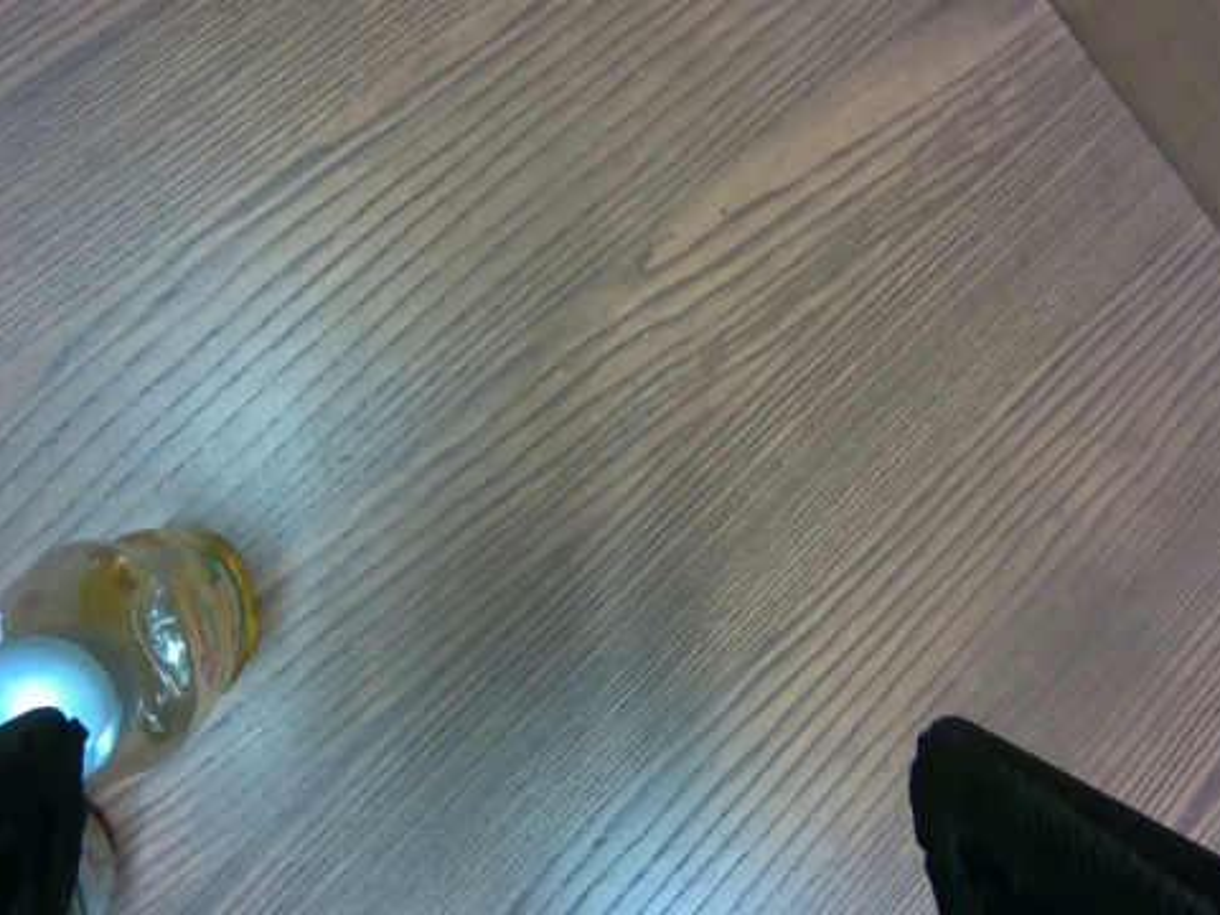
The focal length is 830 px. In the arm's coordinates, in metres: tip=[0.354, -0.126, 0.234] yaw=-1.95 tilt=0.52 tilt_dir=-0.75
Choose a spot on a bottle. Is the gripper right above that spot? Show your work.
Bottle: pixel (128, 626)
Where the gripper would land: (396, 572)
Gap right in the image ≈ -0.073 m
Gap up in the image ≈ -0.003 m
Image right, in the arm's axes = (cos(yaw), sin(yaw)) = (cos(-1.95), sin(-1.95)) = (-0.370, -0.929)
Image up, in the arm's axes = (-sin(yaw), cos(yaw)) = (0.929, -0.370)
Move = gap right · image right + gap up · image up = -0.073 · (-0.370, -0.929) + (-0.003) · (0.929, -0.370) = (0.024, 0.069) m
Target = tip + move = (0.354, -0.126) + (0.024, 0.069) = (0.378, -0.057) m
Length of the move = √(0.024² + 0.069²) = 0.073 m
Lined up (within 0.02 m)? 0.073 ≥ 0.02, so no
